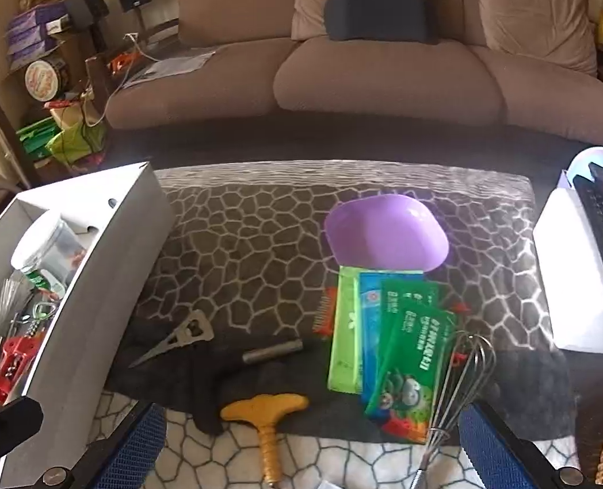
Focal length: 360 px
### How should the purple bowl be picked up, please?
Grip it gently by the rim and keep it level while lifting.

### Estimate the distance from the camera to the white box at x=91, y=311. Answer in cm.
Approx. 29.5 cm

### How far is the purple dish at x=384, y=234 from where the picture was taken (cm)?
Approx. 41.7 cm

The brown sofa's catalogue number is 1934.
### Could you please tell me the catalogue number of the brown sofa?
The brown sofa's catalogue number is 1934.

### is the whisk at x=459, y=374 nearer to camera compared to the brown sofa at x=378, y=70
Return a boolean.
True

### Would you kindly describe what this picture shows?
A table with a stone-patterned cover holds a purple bowl, colorful packets, a whisk and other hand tools between two white boxes, with a brown sofa behind it.

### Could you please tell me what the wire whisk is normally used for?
Beating or mixing ingredients.

